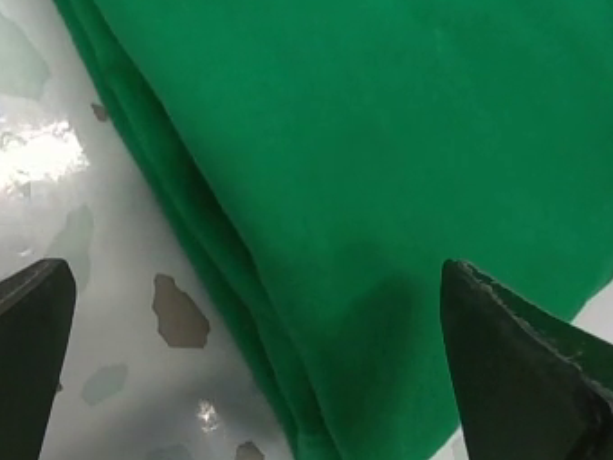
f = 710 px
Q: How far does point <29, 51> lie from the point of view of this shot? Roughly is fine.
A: It's about 6 inches away.
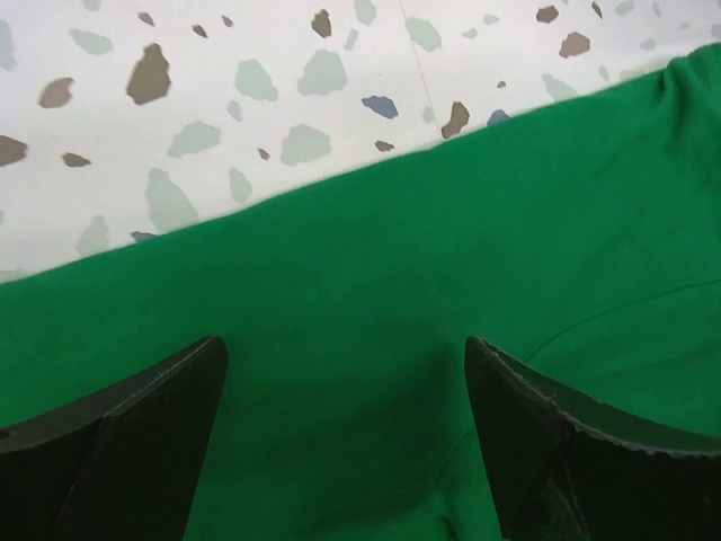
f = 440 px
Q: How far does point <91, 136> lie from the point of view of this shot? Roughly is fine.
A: It's about 6 inches away.
